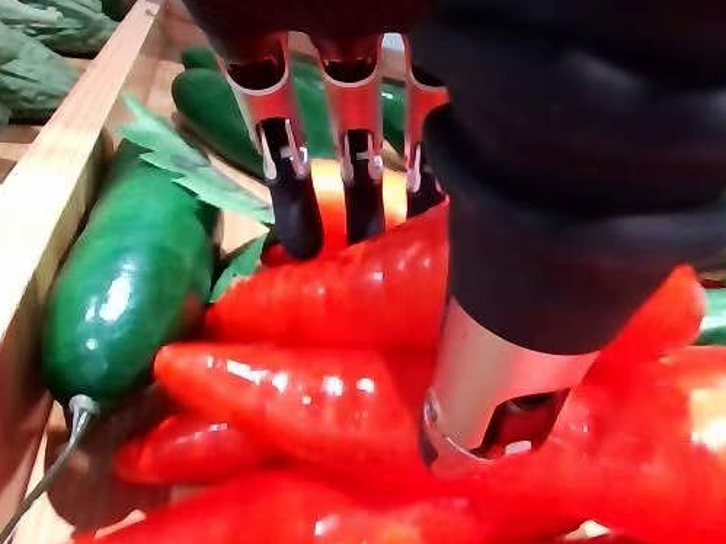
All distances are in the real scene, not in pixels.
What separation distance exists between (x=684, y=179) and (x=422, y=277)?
6.0cm

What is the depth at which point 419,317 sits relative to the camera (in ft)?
0.34

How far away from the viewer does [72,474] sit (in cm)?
14.6

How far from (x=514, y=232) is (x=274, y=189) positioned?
10.0 cm

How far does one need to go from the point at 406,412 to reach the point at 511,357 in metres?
0.04

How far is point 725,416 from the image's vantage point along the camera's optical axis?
87 mm

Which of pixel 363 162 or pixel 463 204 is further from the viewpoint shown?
pixel 363 162

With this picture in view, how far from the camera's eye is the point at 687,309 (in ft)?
0.29

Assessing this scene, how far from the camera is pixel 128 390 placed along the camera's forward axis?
0.13 m

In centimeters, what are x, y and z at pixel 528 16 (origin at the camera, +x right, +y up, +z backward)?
(1.8, 2.7, -4.6)

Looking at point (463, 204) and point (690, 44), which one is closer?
point (690, 44)

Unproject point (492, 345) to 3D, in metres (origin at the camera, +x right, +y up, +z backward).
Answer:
(0.021, -0.012, -0.071)

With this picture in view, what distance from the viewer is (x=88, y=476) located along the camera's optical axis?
14.6cm

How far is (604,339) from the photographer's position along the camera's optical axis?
6.8cm

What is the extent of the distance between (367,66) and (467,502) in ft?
0.38

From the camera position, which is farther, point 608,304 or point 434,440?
point 434,440

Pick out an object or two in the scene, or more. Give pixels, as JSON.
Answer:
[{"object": "carrot", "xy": [346, 306]}]

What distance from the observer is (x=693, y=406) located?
90 mm
